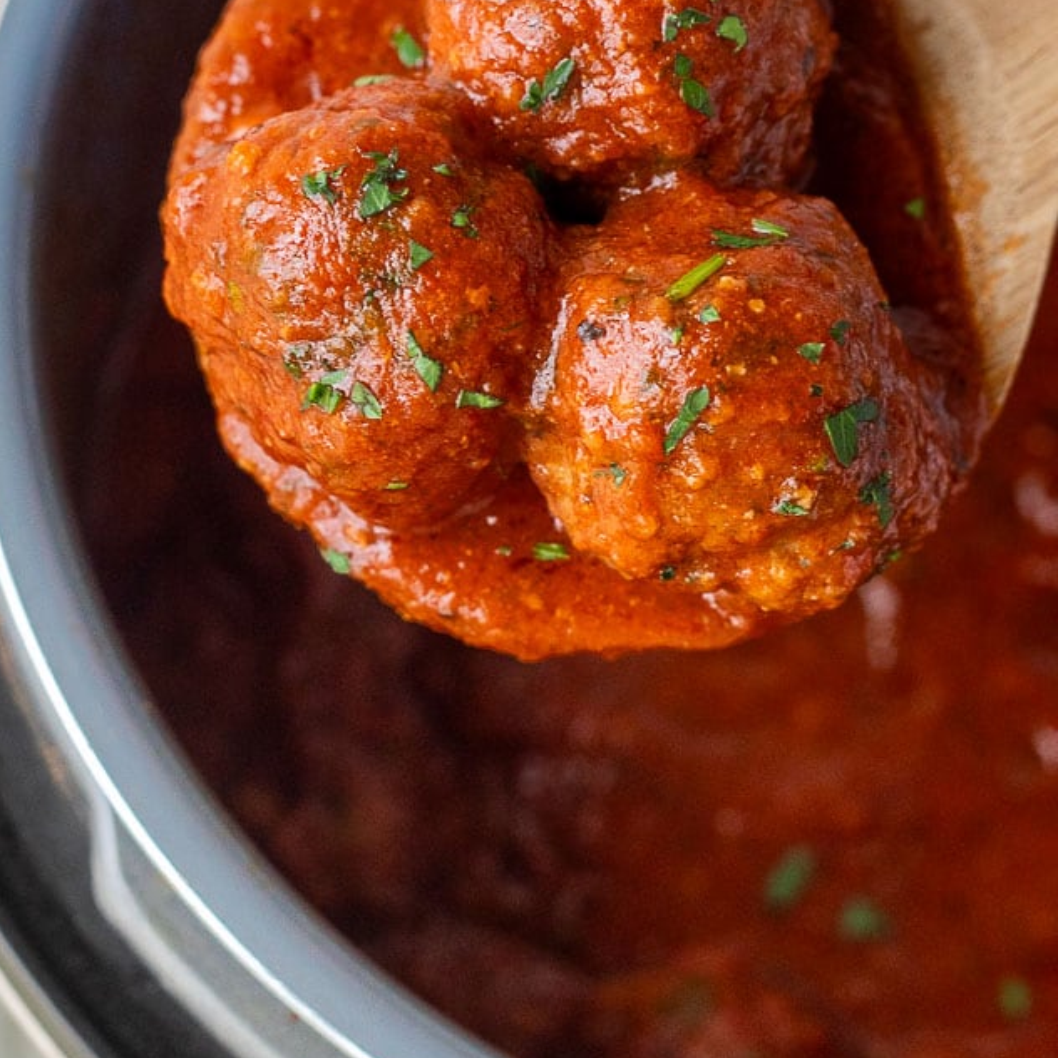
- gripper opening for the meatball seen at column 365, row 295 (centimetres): 4.0
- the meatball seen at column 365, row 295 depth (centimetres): 27.6
